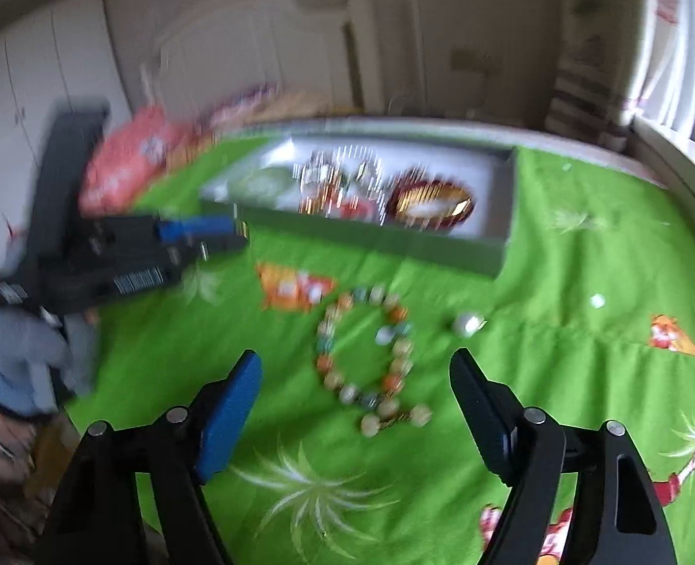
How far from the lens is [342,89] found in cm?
101.8

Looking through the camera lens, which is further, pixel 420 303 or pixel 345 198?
pixel 345 198

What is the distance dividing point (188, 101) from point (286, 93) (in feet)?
2.442

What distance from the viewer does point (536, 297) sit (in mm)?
169

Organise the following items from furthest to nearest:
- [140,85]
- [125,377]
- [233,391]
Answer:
[140,85] > [125,377] > [233,391]

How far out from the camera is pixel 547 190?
0.838 feet

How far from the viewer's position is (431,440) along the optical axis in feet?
0.410

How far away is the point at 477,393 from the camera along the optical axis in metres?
0.082

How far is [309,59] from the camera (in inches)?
37.79

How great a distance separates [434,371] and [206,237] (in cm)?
15.3

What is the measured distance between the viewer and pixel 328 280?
0.210 m

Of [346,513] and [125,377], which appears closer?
[346,513]

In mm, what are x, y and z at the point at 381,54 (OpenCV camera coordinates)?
(118, -830, 869)

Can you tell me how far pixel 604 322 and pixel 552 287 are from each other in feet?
0.150

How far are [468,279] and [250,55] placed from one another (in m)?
1.391

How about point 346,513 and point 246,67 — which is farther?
point 246,67

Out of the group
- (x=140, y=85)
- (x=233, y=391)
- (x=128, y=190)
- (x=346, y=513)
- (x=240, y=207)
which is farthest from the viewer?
(x=140, y=85)

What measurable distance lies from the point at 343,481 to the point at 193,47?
1.764 m

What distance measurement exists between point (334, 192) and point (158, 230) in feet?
0.541

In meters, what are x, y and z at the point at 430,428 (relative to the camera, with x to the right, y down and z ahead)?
(0.039, 0.070, 0.129)

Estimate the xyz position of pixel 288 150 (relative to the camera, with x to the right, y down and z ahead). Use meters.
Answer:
(-0.081, -0.179, 0.379)

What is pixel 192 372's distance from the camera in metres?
0.170

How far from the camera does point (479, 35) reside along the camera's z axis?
2.246 ft
